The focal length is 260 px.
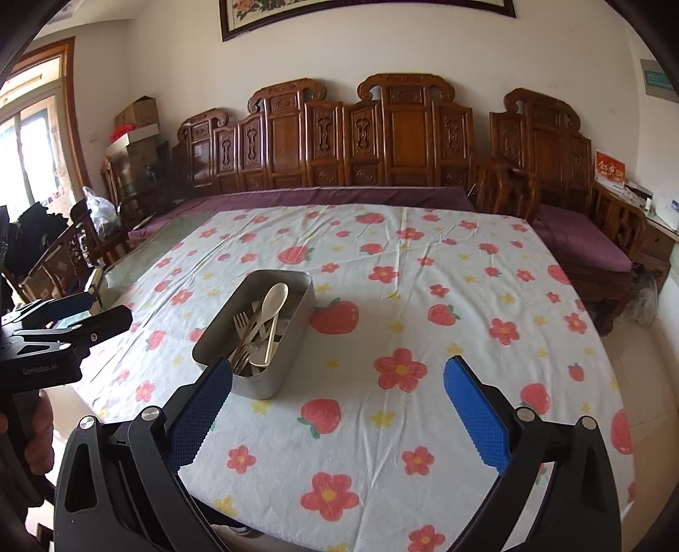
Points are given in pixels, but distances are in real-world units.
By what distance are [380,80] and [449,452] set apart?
1.51 meters

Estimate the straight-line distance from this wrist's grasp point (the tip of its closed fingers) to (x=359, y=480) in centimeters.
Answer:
18.2

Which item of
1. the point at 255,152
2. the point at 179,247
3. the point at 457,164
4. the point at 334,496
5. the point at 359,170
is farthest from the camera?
the point at 255,152

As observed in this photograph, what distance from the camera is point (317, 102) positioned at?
1.20 m

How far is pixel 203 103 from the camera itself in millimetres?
1341

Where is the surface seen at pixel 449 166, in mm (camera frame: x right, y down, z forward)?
(572, -619, 1159)

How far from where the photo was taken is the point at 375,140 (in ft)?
3.99

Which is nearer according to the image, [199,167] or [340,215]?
[340,215]

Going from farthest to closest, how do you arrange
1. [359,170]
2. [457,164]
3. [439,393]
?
[359,170] → [457,164] → [439,393]

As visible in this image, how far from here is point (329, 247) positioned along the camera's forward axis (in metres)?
0.59

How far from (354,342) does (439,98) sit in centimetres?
133.2

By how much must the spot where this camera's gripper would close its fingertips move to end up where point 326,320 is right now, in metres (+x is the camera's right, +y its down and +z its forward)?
(-0.018, 0.017, 0.276)

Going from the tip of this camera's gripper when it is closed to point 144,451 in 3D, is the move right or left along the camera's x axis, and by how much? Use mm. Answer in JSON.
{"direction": "left", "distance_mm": 57}

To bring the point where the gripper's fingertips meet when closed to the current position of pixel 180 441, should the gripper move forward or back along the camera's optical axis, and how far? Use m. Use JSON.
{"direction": "back", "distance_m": 0.064}

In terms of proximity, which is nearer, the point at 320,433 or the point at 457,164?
the point at 320,433

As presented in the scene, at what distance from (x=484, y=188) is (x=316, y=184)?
35.85 inches

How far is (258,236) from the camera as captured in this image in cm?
67.7

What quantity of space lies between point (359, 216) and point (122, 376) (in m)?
0.69

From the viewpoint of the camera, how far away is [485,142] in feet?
3.56

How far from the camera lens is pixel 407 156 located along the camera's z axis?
47.35 inches

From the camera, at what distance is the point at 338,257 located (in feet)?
1.81

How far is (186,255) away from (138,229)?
108.5 centimetres

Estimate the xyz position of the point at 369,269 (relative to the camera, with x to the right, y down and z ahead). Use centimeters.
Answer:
(6.0, -3.2, 50.4)

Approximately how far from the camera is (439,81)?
0.96 metres

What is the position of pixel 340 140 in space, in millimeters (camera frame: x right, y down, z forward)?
(15, -791, 1265)

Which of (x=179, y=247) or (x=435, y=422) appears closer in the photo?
(x=435, y=422)

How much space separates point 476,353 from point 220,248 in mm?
639
